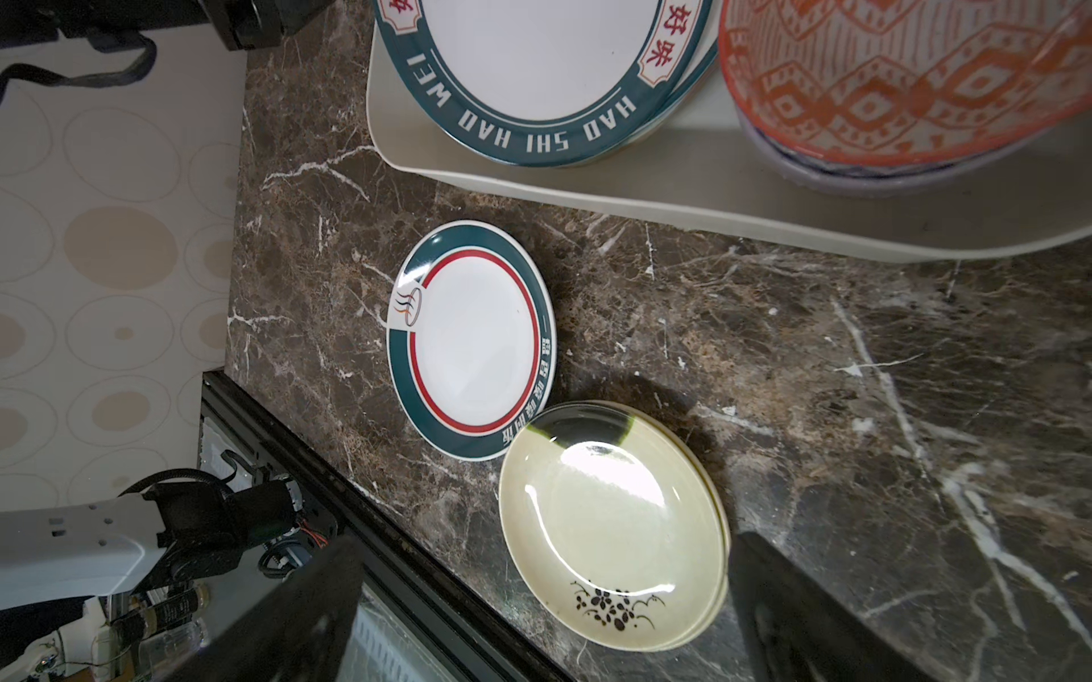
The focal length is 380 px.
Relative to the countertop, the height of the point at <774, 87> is 5 centimeters.
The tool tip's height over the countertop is 17 centimeters.
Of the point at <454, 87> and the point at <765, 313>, the point at <454, 87> is higher.
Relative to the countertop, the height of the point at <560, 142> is 4 centimeters.
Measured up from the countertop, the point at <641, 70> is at 4 centimeters.
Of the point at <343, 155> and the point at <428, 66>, the point at <343, 155> is lower.
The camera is 25 centimeters above the countertop.
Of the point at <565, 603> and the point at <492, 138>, the point at <492, 138> is higher.
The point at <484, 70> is 6 centimeters above the countertop.
